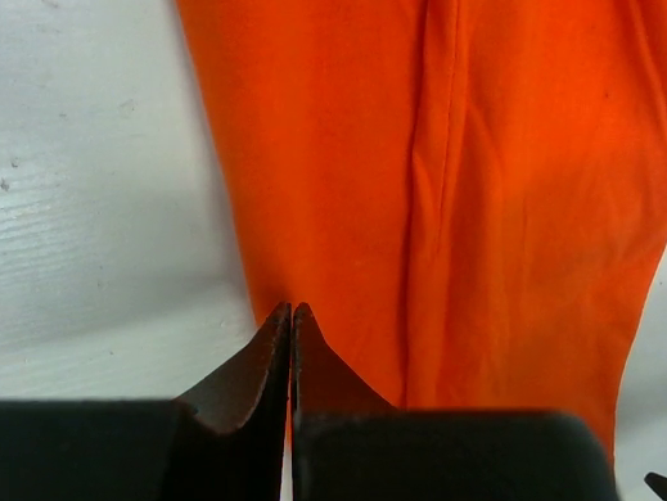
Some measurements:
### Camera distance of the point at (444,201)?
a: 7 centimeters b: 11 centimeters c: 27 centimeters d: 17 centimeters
d: 17 centimeters

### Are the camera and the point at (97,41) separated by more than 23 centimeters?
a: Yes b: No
b: No

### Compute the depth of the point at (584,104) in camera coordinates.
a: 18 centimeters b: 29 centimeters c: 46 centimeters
a: 18 centimeters

